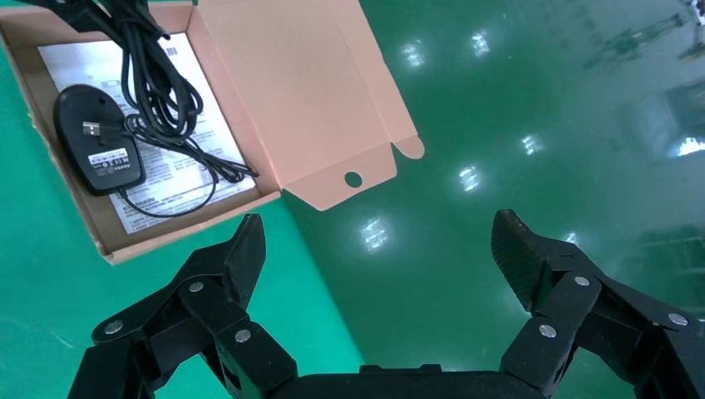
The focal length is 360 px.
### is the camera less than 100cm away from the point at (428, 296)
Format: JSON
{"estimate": true}

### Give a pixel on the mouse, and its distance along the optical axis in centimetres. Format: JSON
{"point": [98, 141], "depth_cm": 36}

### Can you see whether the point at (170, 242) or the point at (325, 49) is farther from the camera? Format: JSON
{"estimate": "point at (325, 49)"}

